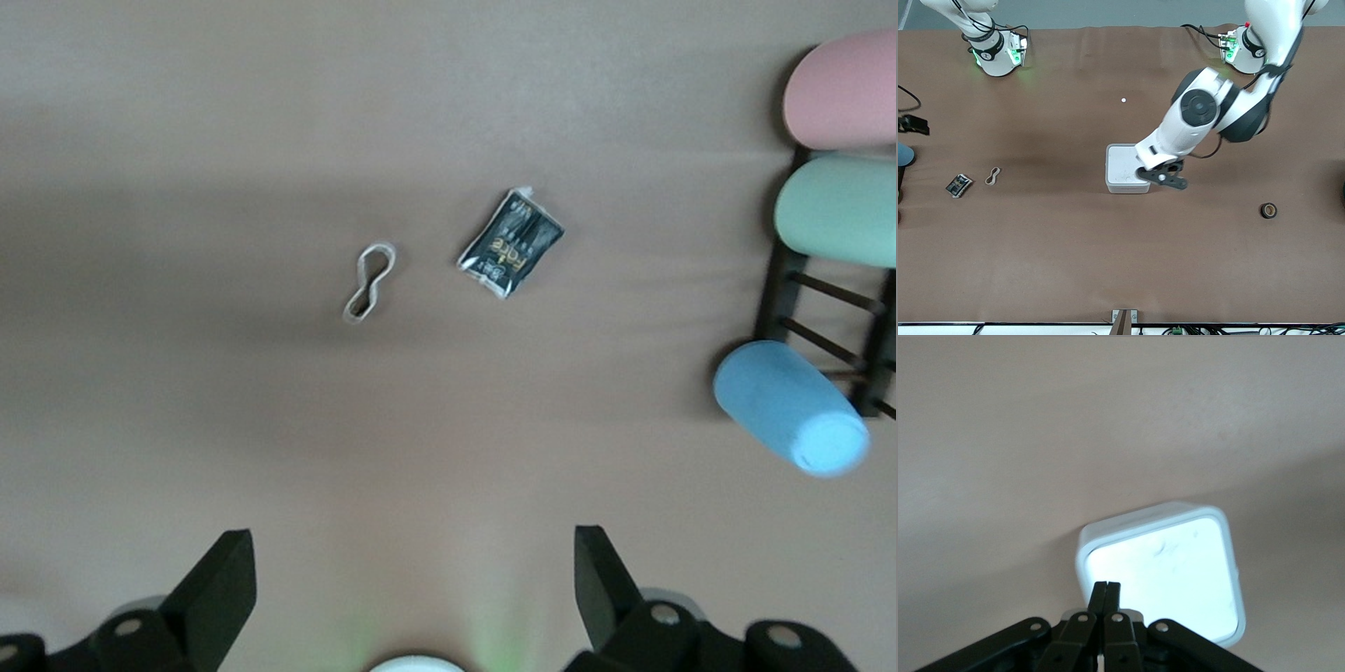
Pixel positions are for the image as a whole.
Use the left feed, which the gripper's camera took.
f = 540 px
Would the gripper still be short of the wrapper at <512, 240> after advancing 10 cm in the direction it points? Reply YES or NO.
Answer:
YES.
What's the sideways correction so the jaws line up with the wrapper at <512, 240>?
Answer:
Just about 6 cm right.
